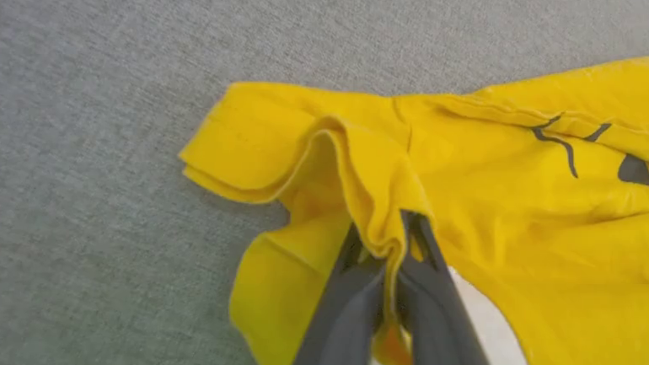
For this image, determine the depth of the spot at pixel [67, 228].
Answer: 112 mm
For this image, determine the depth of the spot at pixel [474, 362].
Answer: 60 mm
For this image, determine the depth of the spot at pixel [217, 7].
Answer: 138 mm
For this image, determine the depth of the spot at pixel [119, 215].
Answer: 116 mm
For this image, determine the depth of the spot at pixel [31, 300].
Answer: 107 mm
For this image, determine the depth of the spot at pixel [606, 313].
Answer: 131 mm
